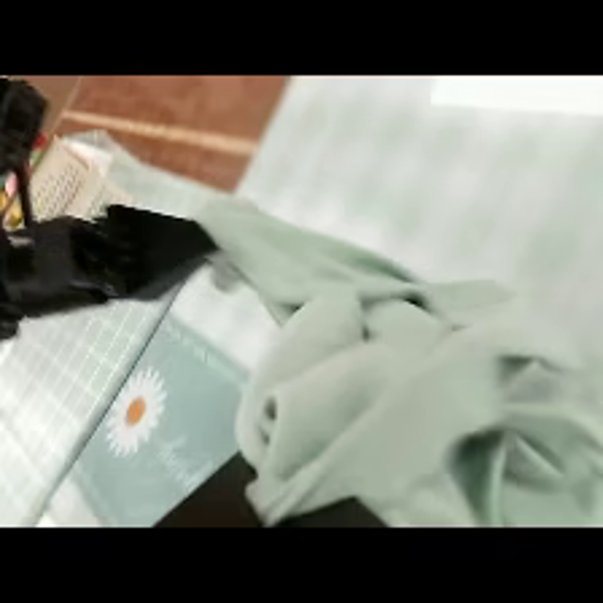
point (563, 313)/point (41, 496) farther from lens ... Point (41, 496).
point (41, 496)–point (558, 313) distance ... 71.0 centimetres.
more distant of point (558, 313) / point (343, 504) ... Point (558, 313).
